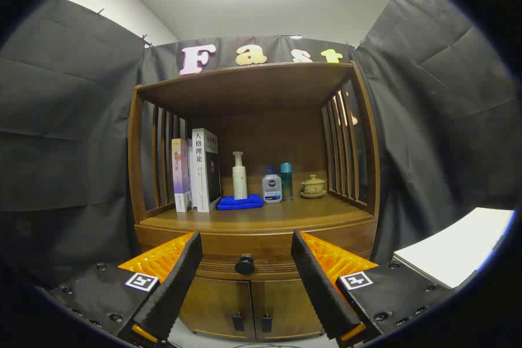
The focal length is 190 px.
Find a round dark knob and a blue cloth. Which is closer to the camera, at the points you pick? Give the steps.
Round dark knob: pixel (243, 266), depth ≈ 31.7 cm
Blue cloth: pixel (254, 202), depth ≈ 54.6 cm
Comparison: 31.7 < 54.6
Closer to the camera: round dark knob
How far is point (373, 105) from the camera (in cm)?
116.2
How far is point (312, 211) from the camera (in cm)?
44.8
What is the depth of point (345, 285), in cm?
5.7
